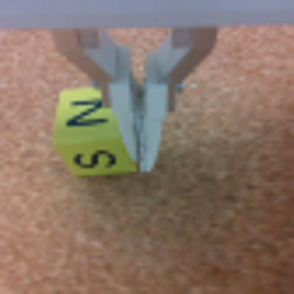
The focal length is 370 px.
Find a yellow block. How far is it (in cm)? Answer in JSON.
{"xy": [85, 134], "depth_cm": 21.8}
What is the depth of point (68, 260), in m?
0.18
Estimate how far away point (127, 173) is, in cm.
19.6
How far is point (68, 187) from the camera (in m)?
0.20
